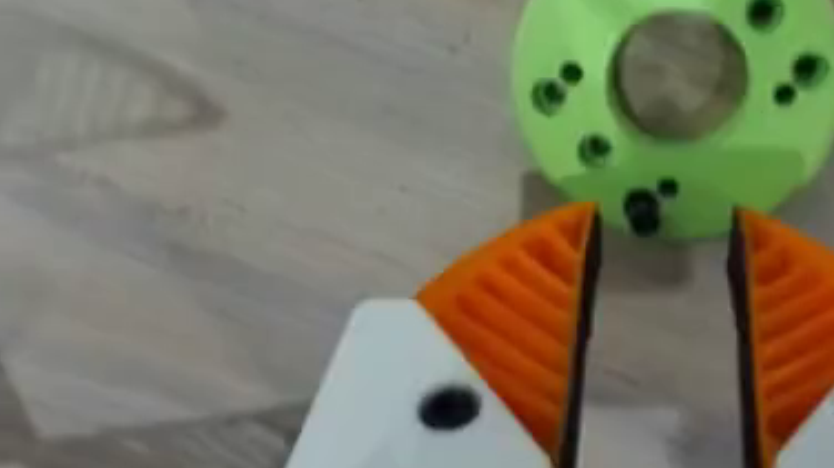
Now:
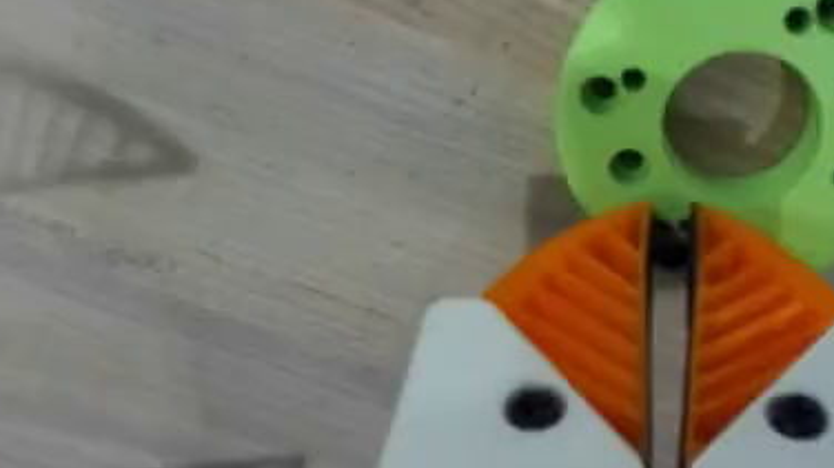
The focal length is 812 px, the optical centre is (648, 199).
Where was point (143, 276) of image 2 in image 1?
[176, 225]
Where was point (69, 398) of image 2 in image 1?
[109, 346]
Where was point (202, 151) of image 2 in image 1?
[230, 105]
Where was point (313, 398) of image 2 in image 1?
[328, 342]
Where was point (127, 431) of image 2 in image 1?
[160, 379]
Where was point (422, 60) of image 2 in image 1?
[420, 13]
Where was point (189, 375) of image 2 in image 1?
[216, 322]
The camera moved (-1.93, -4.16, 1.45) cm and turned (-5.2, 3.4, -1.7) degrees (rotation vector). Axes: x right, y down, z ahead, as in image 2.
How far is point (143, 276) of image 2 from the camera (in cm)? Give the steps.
Match in image 1: (176, 225)
Lens distortion: small
Corrected for the turn = (176, 225) rotated by (5.2, -3.4, 1.7) degrees = (109, 135)
Disparity in y = 135 − 276 = -141 px
Pixels from centre = 135 − 199 = -64 px
Depth = (focal length × move down − pixels from centre × move ahead) ÷ disparity = (812 × (-4.16) − (-64) × 1.45) ÷ (-141) = (-3377.92 − (-92.8)) ÷ (-141) = -3285.12 ÷ (-141) = 23.3 cm
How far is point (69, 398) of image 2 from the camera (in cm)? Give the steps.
Match in image 1: (109, 346)
Lens distortion: small
Corrected for the turn = (109, 346) rotated by (5.2, -3.4, 1.7) degrees = (40, 258)
Disparity in y = 258 − 398 = -140 px
Pixels from centre = 258 − 199 = 59 px
Depth = (focal length × move down − pixels from centre × move ahead) ÷ disparity = (812 × (-4.16) − 59 × 1.45) ÷ (-140) = (-3377.92 − 85.55) ÷ (-140) = -3463.47 ÷ (-140) = 24.7 cm
